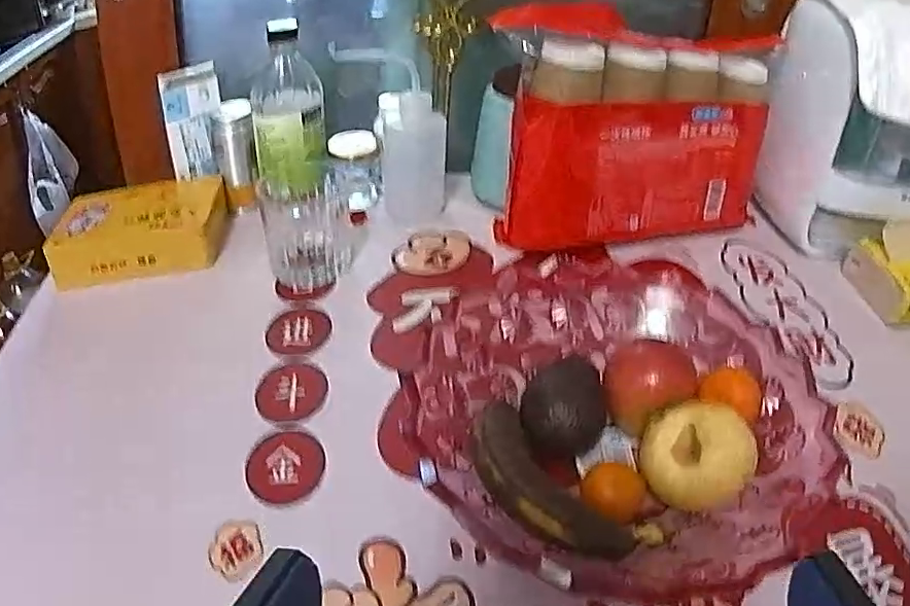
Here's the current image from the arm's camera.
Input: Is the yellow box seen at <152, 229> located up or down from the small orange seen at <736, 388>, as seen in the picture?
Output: Up.
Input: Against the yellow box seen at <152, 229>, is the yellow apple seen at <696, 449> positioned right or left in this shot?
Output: Right.
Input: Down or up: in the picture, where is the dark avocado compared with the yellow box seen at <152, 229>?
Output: Down.
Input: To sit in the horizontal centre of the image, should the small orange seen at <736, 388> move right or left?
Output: Left.
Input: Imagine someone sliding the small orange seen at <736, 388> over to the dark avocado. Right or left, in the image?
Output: Left.
